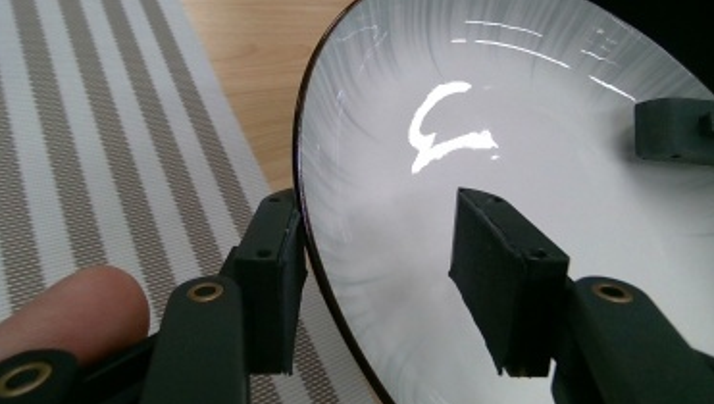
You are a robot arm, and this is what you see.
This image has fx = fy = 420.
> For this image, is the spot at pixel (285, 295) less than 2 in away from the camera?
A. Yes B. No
B.
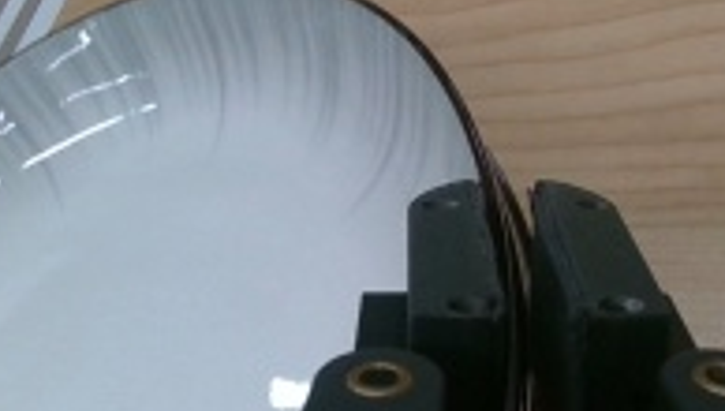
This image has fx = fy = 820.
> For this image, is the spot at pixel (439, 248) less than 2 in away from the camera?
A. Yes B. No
B.
